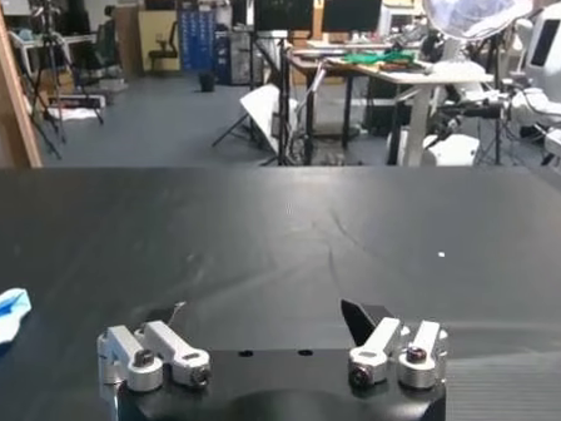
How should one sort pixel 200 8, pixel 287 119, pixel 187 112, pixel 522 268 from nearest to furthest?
pixel 522 268, pixel 287 119, pixel 187 112, pixel 200 8

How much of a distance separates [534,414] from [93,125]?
427.6cm

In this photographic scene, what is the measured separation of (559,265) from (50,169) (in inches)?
25.88

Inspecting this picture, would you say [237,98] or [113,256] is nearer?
[113,256]

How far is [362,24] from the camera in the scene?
3.609 m

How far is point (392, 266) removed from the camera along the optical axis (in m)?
0.390

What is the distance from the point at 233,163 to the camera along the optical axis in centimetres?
296.9

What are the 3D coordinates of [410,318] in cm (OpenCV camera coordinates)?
(9.8, 8.2, 32.3)

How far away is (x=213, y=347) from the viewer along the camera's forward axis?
0.289m

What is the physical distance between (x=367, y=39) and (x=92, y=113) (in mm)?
2870

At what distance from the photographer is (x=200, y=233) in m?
0.438

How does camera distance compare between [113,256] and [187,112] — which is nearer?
[113,256]

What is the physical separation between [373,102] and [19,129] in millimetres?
3222

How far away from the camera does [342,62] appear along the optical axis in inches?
74.34

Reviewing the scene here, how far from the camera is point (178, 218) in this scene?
47.1 centimetres

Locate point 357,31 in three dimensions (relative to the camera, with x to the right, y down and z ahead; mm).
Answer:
(654, -1535, 3623)

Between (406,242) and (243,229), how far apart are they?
0.168 meters

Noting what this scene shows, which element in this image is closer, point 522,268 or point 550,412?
point 550,412

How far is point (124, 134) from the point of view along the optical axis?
11.980 feet

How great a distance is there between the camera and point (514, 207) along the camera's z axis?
0.508 meters

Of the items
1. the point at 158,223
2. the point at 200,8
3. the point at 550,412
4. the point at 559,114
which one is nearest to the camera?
the point at 550,412

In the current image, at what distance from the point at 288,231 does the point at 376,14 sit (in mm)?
3683

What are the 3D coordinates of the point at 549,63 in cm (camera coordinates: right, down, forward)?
(98.7, -54.3, 160.3)
